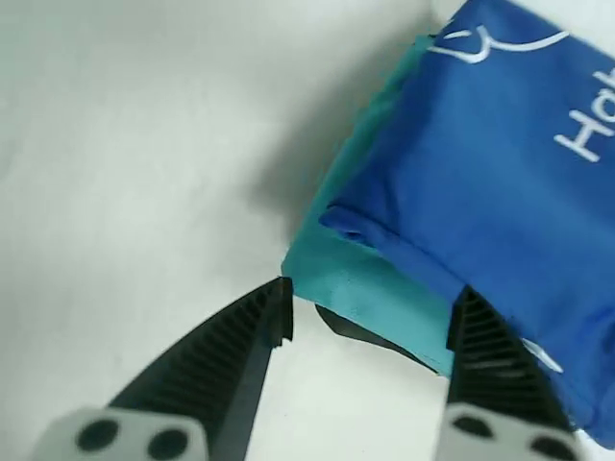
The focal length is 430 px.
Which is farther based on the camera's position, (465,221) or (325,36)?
(325,36)

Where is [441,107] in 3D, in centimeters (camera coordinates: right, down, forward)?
(4.8, -4.8, 16.9)

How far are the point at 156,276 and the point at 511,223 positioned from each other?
17.7 cm

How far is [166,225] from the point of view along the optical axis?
22.9 centimetres

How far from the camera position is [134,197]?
0.737ft

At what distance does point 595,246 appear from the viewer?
0.18 meters

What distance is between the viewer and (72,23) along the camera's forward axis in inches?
8.13

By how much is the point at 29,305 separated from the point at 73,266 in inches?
1.27

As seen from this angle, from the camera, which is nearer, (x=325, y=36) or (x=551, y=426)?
(x=551, y=426)

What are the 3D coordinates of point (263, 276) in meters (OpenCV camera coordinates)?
(-0.030, 0.025, 0.241)

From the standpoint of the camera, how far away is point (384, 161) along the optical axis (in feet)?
0.54

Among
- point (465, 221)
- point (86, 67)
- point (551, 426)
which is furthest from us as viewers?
point (86, 67)

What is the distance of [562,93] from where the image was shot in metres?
0.18

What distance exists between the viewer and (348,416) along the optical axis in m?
0.26

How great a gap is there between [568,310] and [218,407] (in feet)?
0.52

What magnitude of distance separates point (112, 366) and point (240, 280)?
0.280 ft

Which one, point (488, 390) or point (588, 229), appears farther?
point (588, 229)

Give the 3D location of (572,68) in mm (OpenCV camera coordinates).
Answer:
(106, -68, 181)

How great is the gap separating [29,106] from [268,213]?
12.7 centimetres

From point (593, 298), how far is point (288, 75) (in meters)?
0.17

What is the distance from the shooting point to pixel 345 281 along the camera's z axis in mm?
174

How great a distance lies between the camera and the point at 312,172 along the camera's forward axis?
0.765ft

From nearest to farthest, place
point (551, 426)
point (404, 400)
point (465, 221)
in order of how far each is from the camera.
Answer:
point (551, 426) → point (465, 221) → point (404, 400)
